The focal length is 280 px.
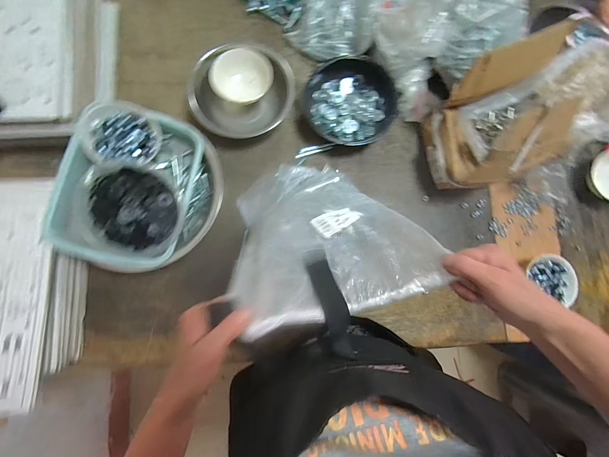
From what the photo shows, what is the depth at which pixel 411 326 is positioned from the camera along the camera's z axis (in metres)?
0.67

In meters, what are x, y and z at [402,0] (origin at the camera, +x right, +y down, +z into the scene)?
(0.221, -0.517, 0.629)

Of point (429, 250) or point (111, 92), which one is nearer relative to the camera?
point (429, 250)

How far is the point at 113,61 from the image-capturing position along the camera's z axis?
649 millimetres

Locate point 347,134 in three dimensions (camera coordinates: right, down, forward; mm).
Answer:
(108, -240, 706)

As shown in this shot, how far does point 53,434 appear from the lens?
73.0 centimetres

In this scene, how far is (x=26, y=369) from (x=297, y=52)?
85.6cm

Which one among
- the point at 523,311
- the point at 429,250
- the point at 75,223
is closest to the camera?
the point at 523,311

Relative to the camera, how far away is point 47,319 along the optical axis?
51.4 centimetres

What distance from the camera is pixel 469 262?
11.55 inches

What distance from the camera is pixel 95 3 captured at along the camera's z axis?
2.001 ft

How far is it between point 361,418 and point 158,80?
81.8cm

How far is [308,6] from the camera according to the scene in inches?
26.24

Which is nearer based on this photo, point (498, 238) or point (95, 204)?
point (95, 204)

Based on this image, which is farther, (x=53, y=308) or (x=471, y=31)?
(x=471, y=31)

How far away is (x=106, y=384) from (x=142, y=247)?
708 mm

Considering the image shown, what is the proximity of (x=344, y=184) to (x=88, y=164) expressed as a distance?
501 millimetres

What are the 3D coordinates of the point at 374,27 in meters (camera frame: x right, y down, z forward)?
(0.156, -0.447, 0.618)

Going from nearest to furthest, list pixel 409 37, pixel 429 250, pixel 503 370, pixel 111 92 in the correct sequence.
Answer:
pixel 429 250, pixel 409 37, pixel 111 92, pixel 503 370

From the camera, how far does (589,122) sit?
55.0 centimetres

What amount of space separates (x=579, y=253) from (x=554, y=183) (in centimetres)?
21.5

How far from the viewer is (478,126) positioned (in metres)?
0.65

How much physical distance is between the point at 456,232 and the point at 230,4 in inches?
31.87
